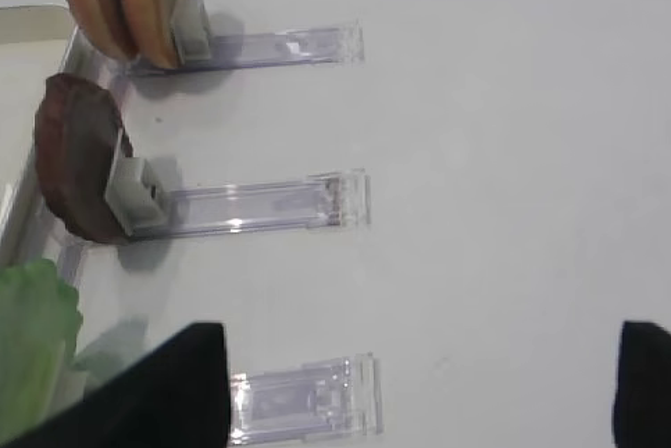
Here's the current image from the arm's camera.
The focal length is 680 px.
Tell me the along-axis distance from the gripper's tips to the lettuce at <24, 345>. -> About 14.0 cm along the axis.
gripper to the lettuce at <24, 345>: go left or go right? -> The answer is left.
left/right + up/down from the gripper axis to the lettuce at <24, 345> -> It's 16.3 cm left and 8.2 cm down in the gripper's frame.
